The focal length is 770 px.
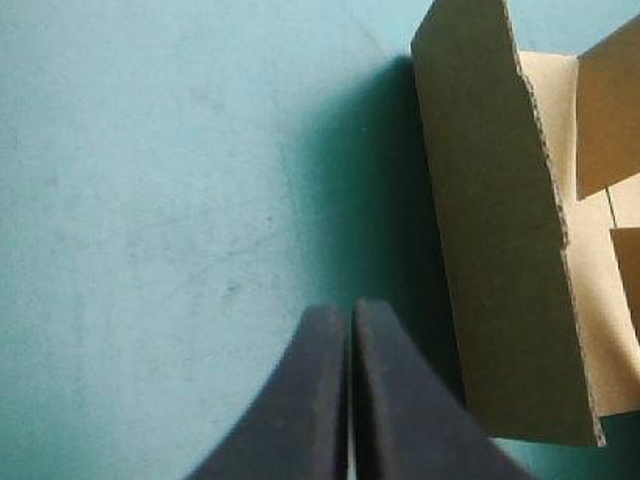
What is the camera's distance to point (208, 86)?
1.086ft

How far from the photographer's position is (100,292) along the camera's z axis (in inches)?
11.54

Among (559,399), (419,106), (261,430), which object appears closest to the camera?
(261,430)

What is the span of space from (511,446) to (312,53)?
196 millimetres

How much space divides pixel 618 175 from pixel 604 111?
36mm

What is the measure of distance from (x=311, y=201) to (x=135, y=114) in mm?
83

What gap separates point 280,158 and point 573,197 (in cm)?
15.5

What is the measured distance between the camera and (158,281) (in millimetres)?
302

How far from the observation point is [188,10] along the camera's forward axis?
33.6cm

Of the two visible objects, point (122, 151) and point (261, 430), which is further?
point (122, 151)

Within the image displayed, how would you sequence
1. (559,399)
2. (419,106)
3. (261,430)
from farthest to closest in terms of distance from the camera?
(419,106), (559,399), (261,430)

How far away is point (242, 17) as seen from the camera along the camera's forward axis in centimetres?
34.6

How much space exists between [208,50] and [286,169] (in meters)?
0.063

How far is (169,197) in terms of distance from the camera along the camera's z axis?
312mm

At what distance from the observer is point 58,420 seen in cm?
27.8

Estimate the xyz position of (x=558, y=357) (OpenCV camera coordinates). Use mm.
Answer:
(80, 39, 264)

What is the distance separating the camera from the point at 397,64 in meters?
0.373

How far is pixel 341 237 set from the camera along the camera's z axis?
33.7cm

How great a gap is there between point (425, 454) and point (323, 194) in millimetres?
264

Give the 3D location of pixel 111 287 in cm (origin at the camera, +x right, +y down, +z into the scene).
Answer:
(-7.8, 1.7, 29.5)

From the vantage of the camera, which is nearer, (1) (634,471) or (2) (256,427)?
(2) (256,427)

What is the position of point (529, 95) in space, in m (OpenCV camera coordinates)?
(0.074, -0.051, 0.266)
